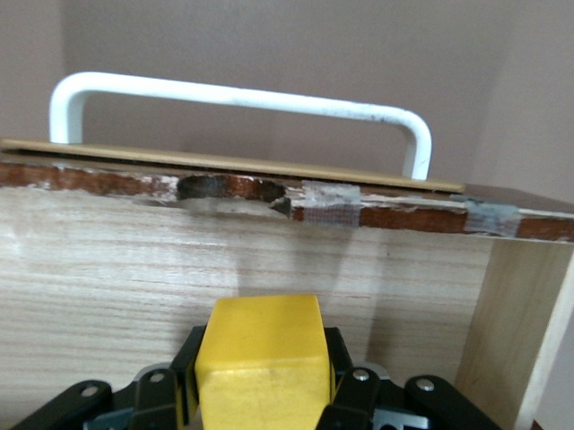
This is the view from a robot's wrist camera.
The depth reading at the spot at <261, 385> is 12.6 centimeters.
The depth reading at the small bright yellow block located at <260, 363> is 12.6 centimeters.
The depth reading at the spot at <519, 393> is 17.7 centimeters.
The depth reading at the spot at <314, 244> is 19.6 centimeters.
